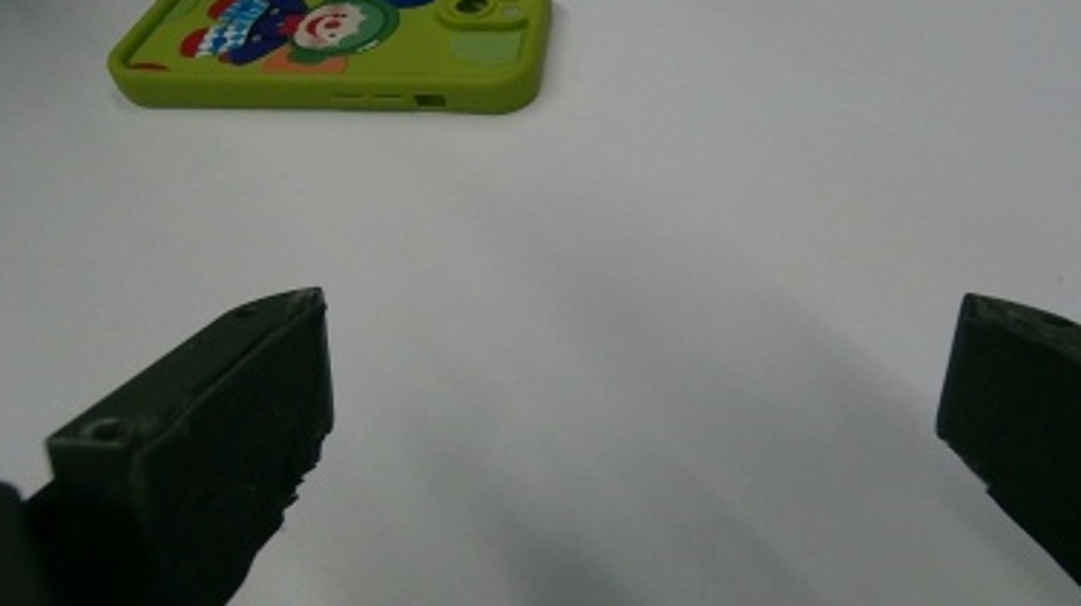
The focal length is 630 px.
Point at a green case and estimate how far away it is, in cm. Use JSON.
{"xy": [260, 38], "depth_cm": 22.7}
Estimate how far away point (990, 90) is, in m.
0.21
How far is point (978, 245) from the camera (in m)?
0.17
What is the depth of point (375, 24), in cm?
23.0
